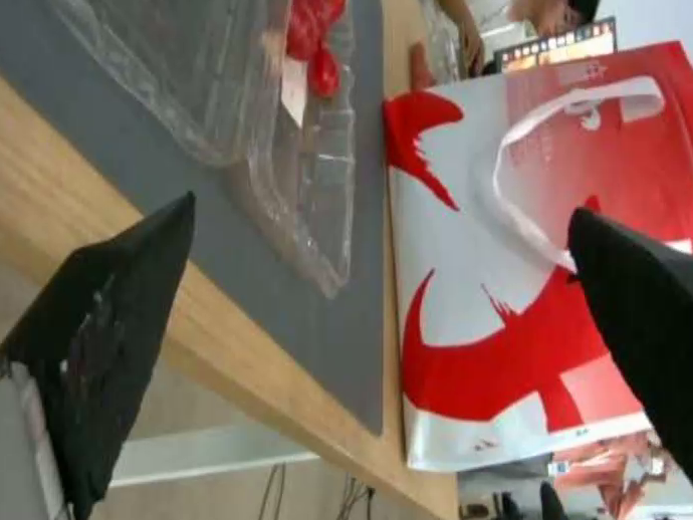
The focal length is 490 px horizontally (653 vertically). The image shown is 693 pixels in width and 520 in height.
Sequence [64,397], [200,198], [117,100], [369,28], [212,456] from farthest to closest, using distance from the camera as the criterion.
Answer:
[212,456] → [369,28] → [200,198] → [117,100] → [64,397]

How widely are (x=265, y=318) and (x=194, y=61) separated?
0.099 metres

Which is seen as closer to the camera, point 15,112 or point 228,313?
point 15,112

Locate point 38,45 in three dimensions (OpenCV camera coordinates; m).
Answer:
(-0.092, -0.048, 0.143)

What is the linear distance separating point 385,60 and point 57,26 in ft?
1.453

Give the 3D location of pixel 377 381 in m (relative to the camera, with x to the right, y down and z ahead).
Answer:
(0.024, 0.072, 0.392)

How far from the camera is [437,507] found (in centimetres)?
55.5

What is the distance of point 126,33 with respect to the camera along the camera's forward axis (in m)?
0.174

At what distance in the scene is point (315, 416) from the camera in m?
0.289

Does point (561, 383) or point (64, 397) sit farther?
point (561, 383)

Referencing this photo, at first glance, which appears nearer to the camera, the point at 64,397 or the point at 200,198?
the point at 64,397

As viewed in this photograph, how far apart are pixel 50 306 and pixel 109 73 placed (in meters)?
0.104

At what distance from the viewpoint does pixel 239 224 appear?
0.234m

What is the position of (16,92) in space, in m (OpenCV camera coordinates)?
(-0.094, -0.036, 0.136)

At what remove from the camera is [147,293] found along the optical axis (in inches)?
3.97

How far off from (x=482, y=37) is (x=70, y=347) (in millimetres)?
2045

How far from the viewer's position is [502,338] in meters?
0.396

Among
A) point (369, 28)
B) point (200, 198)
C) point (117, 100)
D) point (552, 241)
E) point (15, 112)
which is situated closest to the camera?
point (15, 112)

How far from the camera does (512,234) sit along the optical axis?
1.294 ft

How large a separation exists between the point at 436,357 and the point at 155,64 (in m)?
0.305

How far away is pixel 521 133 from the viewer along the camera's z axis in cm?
39.0

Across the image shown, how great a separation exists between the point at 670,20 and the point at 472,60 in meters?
2.113

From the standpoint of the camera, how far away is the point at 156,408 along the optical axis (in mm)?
1119
